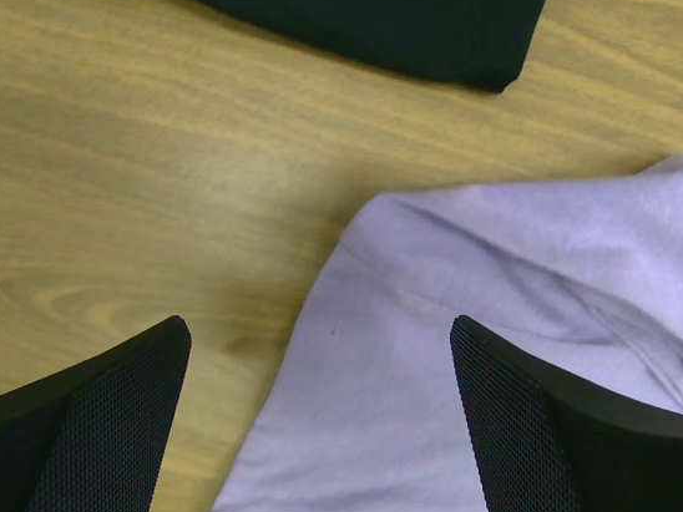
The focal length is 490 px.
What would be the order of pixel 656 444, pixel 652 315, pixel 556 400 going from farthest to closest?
pixel 652 315
pixel 556 400
pixel 656 444

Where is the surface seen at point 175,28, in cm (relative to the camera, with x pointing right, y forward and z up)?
(-6.3, 18.5, 8.6)

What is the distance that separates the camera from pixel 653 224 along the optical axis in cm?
17.6

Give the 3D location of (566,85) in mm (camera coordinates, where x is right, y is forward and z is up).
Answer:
(89, 194, 68)

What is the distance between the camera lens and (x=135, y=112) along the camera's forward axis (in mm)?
187

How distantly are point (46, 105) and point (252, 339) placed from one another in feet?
0.393

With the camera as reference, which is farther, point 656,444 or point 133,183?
point 133,183

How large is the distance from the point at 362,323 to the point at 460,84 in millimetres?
102

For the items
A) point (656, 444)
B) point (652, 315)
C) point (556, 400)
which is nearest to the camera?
point (656, 444)

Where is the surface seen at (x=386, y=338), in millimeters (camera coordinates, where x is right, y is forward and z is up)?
(19, 199, -34)

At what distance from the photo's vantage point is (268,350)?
197mm

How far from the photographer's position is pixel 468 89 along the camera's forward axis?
7.57 inches

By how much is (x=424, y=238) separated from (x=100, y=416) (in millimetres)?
131

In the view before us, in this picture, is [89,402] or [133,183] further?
[133,183]

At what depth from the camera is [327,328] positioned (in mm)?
197

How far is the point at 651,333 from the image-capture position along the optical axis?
20.2cm

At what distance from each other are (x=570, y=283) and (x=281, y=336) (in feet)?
0.392

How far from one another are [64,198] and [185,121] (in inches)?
2.21

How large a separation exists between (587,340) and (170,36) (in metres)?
0.206

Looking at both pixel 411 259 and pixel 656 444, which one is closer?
pixel 656 444

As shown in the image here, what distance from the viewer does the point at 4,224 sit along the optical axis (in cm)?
18.8

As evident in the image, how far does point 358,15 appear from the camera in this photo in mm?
173

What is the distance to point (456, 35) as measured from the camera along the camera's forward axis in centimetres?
17.5
